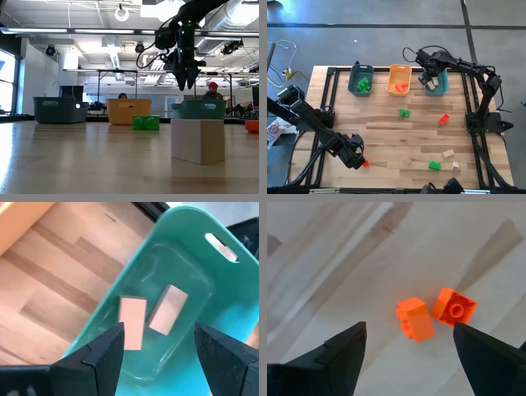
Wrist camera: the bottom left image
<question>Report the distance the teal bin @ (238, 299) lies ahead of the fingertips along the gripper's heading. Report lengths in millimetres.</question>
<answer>102 mm</answer>
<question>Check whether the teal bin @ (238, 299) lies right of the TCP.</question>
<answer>yes</answer>
